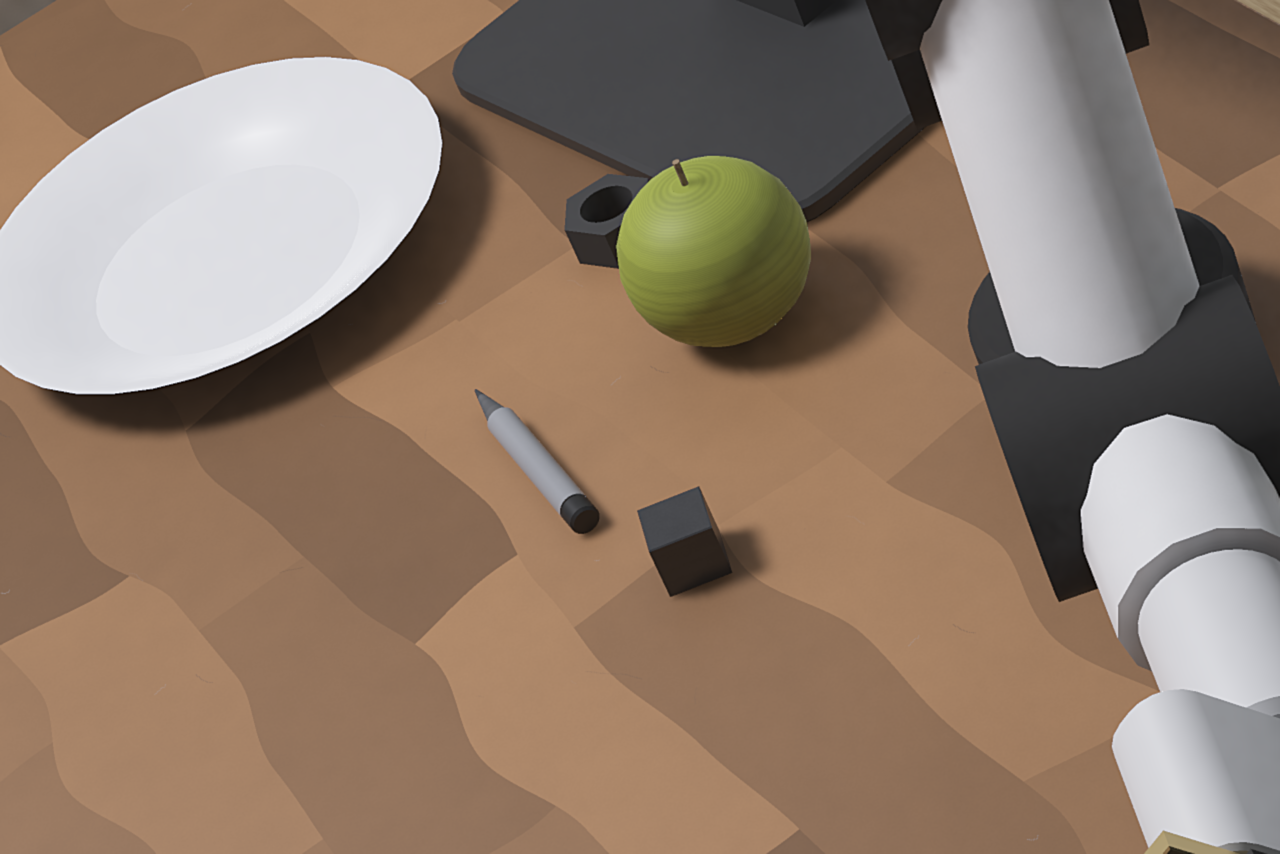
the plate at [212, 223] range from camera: 4.7ft
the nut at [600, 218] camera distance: 4.4ft
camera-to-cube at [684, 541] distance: 3.8ft
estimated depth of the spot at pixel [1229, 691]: 2.9ft
